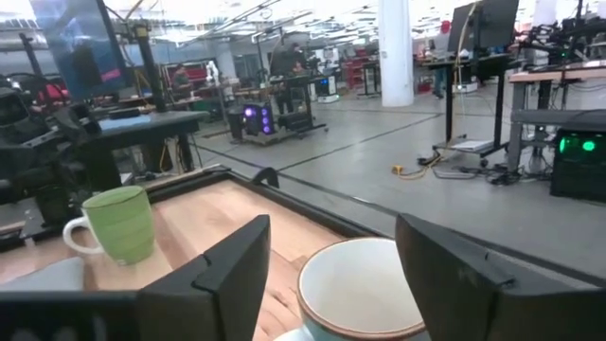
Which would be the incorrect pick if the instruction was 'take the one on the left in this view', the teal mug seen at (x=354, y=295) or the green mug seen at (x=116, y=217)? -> the teal mug
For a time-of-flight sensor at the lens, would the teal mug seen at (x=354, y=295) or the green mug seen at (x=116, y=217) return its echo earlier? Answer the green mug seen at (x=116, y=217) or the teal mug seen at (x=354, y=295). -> the teal mug
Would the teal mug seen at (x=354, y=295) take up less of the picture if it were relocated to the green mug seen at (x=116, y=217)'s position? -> yes
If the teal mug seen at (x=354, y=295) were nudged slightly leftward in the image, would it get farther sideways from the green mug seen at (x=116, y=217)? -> no
